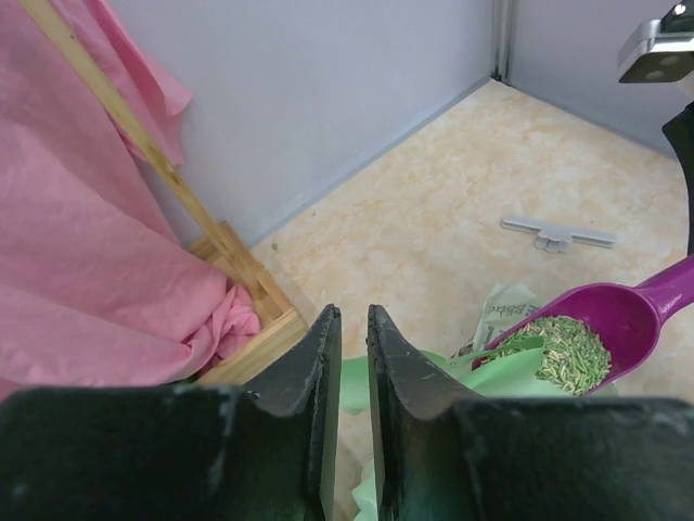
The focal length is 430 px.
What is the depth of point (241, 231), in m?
0.72
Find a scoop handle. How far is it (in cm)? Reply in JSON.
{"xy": [668, 290], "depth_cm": 24.8}
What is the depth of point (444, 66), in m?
0.78
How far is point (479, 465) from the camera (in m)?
0.03
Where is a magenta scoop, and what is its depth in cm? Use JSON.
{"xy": [627, 315], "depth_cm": 26.2}
